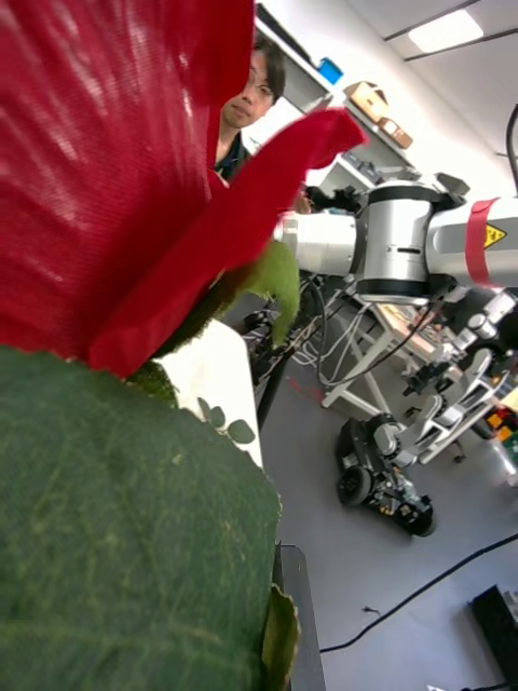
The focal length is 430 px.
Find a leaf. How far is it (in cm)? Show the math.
Position in the image: (237, 430)
Endpoints: (233, 422), (248, 443)
Size in pixels = √((248 - 233)² + (443 - 422)²) = 26 px
True size ≈ 4.5 cm
Depth = focal length · true size / size in pixels = 430 · 4.5 / 26 = 74.4 cm
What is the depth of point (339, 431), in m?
2.74
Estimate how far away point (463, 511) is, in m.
2.96
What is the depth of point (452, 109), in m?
4.95
